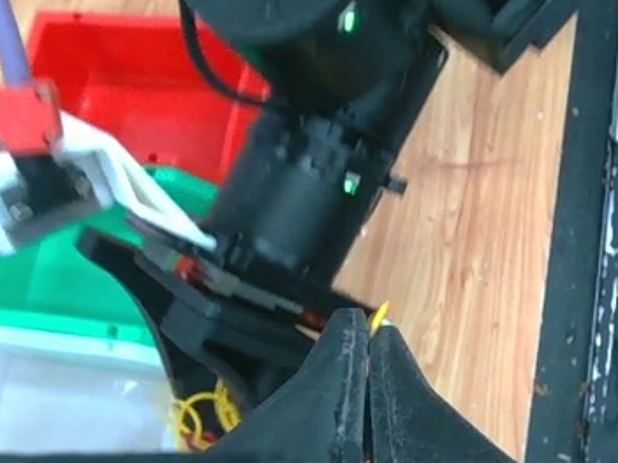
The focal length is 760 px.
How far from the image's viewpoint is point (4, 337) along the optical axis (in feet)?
1.679

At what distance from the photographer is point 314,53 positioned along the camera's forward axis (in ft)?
0.722

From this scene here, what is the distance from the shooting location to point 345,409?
9.7 cm

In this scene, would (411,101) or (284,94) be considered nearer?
(284,94)

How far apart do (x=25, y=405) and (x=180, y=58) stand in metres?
0.287

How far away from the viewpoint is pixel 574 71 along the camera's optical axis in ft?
1.945

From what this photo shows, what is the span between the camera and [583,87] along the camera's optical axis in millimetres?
588

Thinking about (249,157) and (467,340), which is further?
(467,340)

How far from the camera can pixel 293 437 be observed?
88 millimetres

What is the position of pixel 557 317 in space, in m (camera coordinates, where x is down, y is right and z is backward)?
(0.062, 0.179, -0.532)

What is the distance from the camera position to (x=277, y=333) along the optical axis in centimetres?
24.4

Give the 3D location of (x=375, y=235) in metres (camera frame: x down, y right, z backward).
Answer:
(0.003, 0.052, -0.572)

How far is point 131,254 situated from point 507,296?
0.315 metres

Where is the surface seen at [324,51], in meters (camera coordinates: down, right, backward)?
(-0.052, 0.005, -0.221)

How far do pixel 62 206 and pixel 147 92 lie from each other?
422 millimetres

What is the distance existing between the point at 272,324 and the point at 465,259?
0.334 m

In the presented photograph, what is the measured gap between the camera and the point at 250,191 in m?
0.276

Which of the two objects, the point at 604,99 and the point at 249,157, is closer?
the point at 249,157

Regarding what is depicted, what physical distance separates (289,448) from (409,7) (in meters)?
0.198

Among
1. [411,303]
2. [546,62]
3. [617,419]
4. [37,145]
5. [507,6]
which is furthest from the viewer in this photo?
[546,62]

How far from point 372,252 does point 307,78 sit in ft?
1.128

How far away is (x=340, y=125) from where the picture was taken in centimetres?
27.2

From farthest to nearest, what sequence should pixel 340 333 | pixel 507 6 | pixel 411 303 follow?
pixel 411 303, pixel 507 6, pixel 340 333
